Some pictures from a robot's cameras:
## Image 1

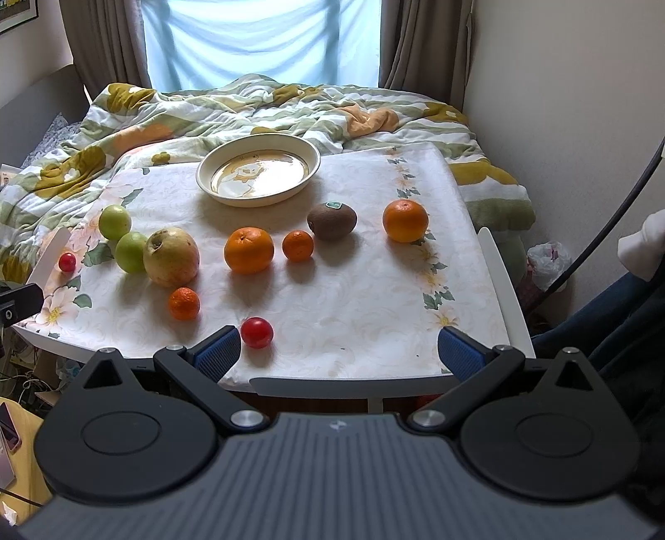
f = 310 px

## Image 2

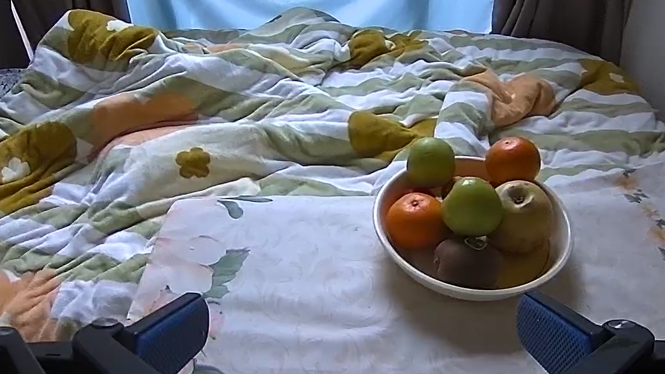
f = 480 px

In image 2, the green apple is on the right.
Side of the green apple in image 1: left.
